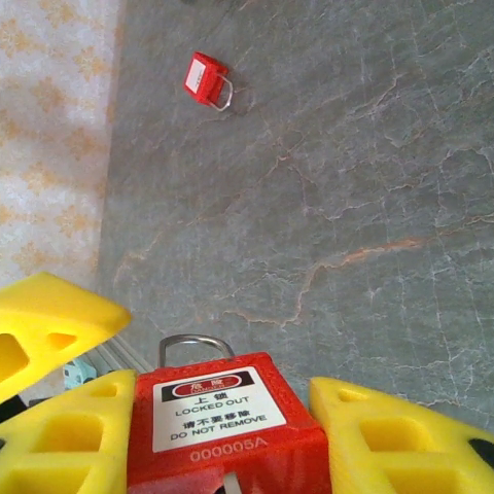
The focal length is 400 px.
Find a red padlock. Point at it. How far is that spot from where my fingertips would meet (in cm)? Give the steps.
Where the fingertips would meet: at (235, 394), depth ~ 9.3 cm
Red padlock: at (205, 79), depth ~ 38.1 cm
Forward = object depth - fingertip depth = 38.1 - 9.3 = 28.8 cm
Right of the fingertips ~ -2.7 cm
Down from the fingertips ~ -19.1 cm
Straight-line distance = sqrt(forward**2 + right**2 + down**2) = sqrt(28.8**2 + (-2.7)**2 + (-19.1)**2) = 34.7 cm
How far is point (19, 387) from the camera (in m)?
0.102
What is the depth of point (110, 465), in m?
0.058
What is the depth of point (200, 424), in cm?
8.0
